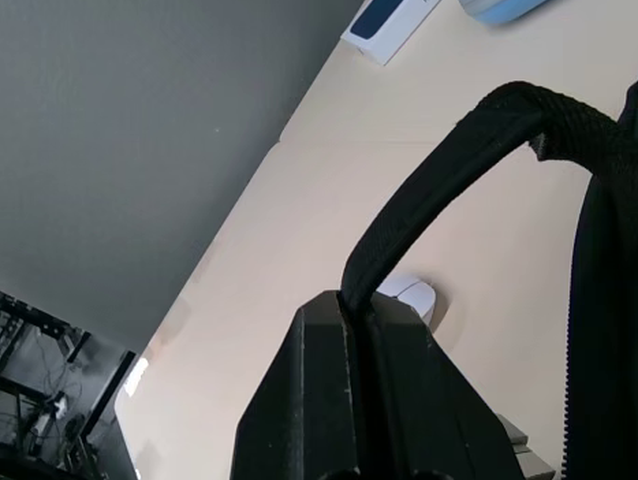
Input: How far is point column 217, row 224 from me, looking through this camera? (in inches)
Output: roughly 28.6 inches
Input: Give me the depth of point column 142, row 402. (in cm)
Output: roughly 57.1 centimetres
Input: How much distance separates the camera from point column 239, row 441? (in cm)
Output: roughly 6.3 centimetres
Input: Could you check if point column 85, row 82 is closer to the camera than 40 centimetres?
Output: no
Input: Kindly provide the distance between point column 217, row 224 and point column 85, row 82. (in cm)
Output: roughly 23.9 centimetres
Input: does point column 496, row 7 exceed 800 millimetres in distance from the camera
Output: no
